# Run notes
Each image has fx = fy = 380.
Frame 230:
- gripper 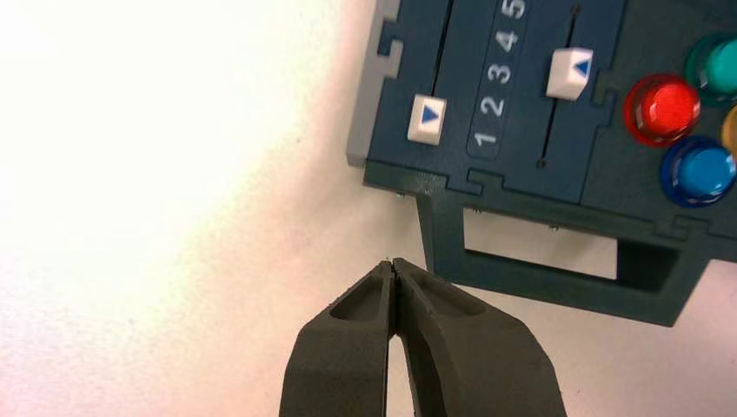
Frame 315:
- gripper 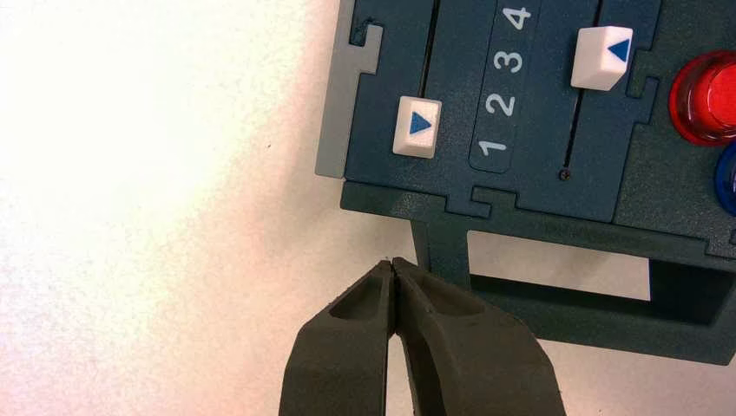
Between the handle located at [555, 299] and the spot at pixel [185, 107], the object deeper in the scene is the spot at pixel [185, 107].
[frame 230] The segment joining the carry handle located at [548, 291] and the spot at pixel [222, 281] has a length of 0.202 metres.
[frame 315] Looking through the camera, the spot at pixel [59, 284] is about 0.221 metres away.
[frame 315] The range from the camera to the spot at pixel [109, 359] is 0.226 metres.
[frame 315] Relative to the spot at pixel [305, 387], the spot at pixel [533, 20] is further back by 0.061 metres.
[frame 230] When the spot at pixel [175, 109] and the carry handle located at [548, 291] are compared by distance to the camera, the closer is the carry handle located at [548, 291].
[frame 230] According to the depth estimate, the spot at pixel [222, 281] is 0.257 metres from the camera.
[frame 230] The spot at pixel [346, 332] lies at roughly 0.082 metres from the camera.
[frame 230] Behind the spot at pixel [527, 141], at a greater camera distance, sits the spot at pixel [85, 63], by 0.078 metres.
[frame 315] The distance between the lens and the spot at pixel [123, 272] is 0.221 metres.
